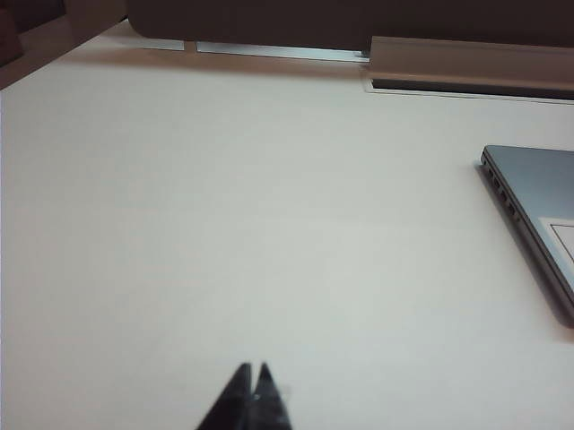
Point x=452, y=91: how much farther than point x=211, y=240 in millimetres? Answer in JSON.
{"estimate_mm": 309}
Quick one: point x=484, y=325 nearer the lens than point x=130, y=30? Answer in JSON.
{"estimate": true}
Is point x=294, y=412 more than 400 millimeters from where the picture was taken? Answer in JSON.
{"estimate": false}
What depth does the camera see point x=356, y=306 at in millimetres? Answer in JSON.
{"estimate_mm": 277}
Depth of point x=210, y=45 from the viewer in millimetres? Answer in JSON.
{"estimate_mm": 745}
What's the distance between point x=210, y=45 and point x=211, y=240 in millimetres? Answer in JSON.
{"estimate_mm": 541}
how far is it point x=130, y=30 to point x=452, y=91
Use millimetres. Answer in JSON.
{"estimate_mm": 650}
